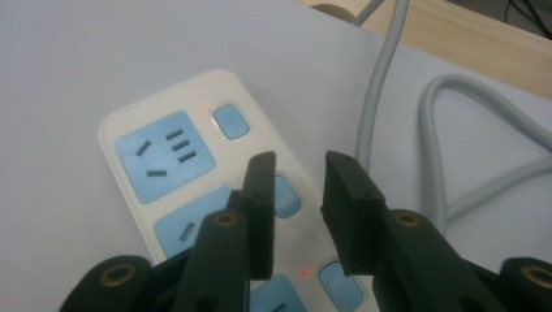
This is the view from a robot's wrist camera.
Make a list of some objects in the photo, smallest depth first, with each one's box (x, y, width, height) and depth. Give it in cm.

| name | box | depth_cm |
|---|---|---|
| white power strip | [99, 70, 276, 242] | 12.2 |
| gray cable | [355, 0, 54, 172] | 13.7 |
| gray cable | [447, 159, 105, 62] | 15.0 |
| gray cable | [419, 74, 133, 160] | 18.4 |

